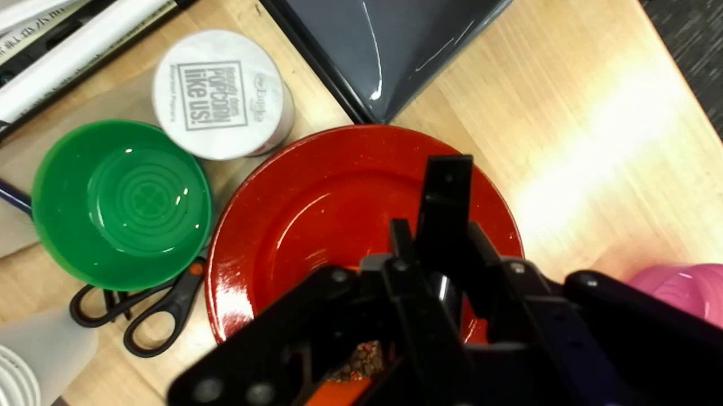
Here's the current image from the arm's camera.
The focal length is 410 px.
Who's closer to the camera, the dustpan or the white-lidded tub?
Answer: The white-lidded tub.
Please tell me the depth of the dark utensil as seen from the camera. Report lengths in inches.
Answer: 6.1 inches.
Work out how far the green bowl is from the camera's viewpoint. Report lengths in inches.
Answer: 12.8 inches.
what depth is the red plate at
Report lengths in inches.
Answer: 13.6 inches.
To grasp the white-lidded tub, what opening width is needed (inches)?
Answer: 3.1 inches.
